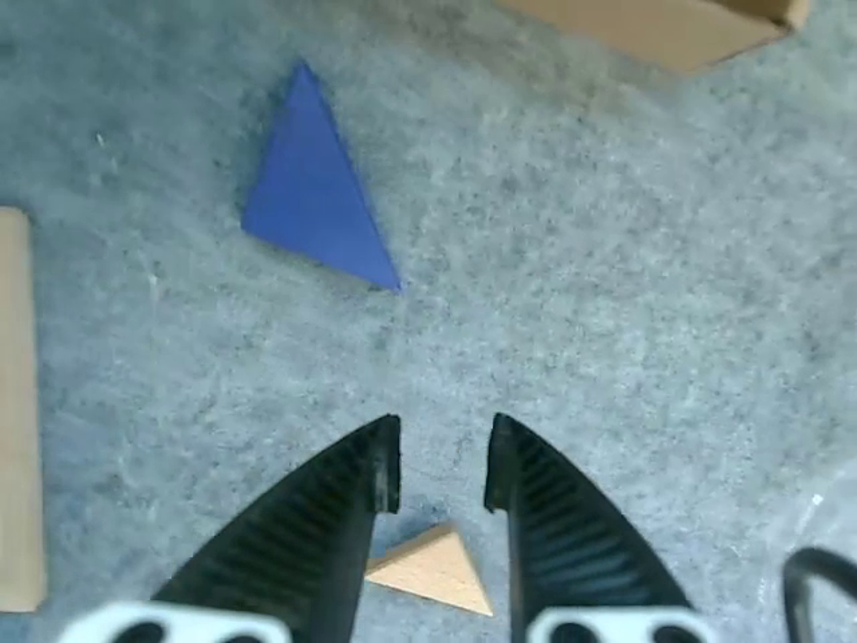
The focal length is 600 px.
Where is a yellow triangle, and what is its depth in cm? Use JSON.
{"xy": [433, 565], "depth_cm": 19.6}
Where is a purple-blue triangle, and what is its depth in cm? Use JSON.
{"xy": [308, 208], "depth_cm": 17.0}
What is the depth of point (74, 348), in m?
0.18
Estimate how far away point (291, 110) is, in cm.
16.5
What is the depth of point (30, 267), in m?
0.17
